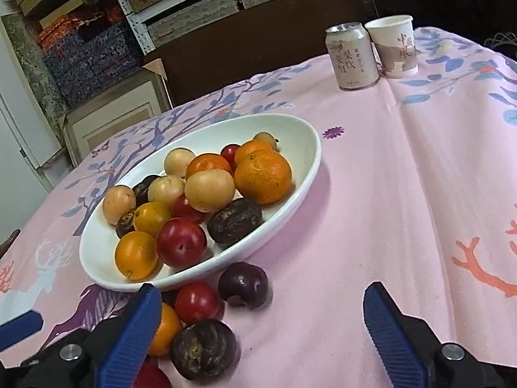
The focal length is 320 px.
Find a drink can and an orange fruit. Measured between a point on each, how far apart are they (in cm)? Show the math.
Drink can: pixel (347, 41), depth ≈ 38.7 cm
Orange fruit: pixel (263, 175), depth ≈ 24.9 cm
Offset across the image ≈ 22.8 cm
Depth offset = 38.7 − 24.9 = 13.8 cm
Total distance = √(offset across the image² + depth offset²) = √(22.8² + 13.8²) = 26.7 cm
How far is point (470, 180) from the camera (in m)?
0.199
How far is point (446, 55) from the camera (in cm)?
39.6
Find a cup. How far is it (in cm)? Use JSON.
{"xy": [393, 39], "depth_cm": 37.5}
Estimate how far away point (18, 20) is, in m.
1.085
